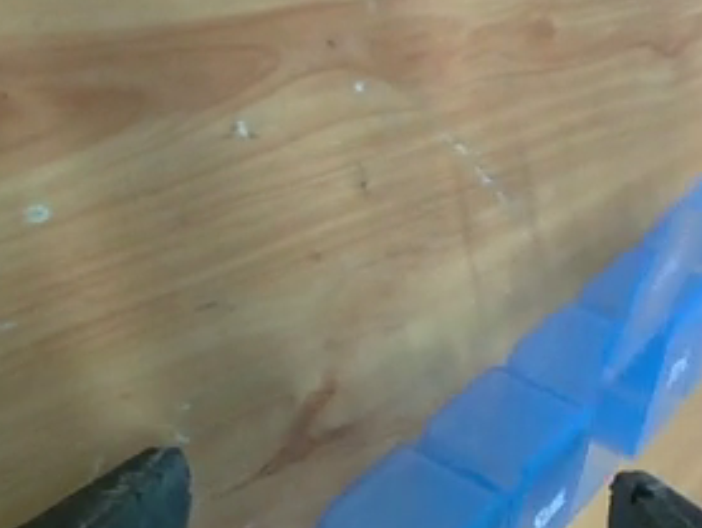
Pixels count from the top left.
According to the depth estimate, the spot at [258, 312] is 16.6 centimeters from the camera.
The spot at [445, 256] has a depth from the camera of 20.0 centimeters.
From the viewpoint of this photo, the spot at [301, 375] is 17.2 centimeters away.
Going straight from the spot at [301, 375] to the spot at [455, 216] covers 5.2 centimeters.
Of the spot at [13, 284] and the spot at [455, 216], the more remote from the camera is the spot at [455, 216].
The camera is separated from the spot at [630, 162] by 25.3 centimeters.
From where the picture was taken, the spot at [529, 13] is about 22.4 centimeters away.
